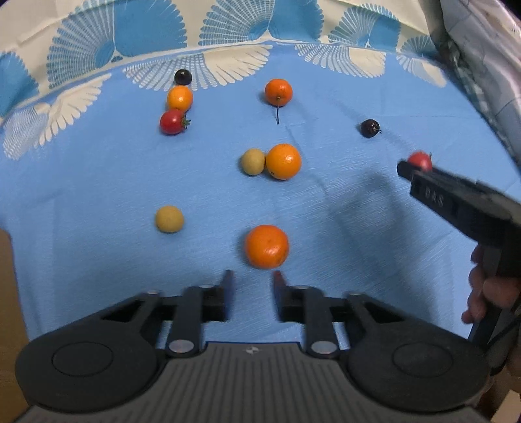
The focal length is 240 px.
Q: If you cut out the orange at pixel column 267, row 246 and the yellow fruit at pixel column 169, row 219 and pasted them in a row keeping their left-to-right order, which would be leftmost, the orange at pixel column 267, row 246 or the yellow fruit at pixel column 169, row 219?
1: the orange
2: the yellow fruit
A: 2
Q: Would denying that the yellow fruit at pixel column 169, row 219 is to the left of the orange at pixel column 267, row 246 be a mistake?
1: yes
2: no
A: 1
